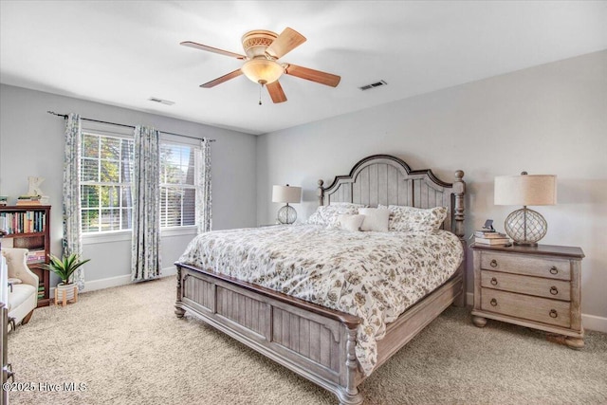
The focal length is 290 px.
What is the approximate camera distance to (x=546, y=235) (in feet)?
9.64

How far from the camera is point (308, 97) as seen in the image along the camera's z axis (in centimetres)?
387

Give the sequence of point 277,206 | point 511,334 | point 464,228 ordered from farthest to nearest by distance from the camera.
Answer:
point 277,206 > point 464,228 > point 511,334

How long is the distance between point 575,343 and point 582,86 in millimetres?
2313

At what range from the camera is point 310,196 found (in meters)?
5.11

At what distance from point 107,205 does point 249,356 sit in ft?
10.7

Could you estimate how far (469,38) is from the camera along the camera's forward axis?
2.45 meters

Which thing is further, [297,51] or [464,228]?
[464,228]

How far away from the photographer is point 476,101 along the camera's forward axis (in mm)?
3348

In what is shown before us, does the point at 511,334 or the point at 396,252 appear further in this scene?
the point at 511,334

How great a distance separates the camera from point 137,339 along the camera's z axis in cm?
258

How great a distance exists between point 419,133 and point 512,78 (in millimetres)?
1080

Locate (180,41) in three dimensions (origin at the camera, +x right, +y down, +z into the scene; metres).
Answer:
(-1.05, -1.37, 2.49)

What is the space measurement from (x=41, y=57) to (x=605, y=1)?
4625mm

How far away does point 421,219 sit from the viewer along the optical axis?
10.9ft

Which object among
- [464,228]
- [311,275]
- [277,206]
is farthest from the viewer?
[277,206]

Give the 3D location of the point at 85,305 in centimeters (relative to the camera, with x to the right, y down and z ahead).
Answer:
(-253, 120, 340)

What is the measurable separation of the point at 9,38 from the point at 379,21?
3.03m

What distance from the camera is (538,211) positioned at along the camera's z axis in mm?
2973

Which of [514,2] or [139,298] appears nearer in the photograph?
[514,2]

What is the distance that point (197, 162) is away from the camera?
5176 mm

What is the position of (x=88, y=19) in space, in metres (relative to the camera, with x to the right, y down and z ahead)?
(-1.62, -1.38, 2.21)

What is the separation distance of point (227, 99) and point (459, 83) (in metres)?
2.87
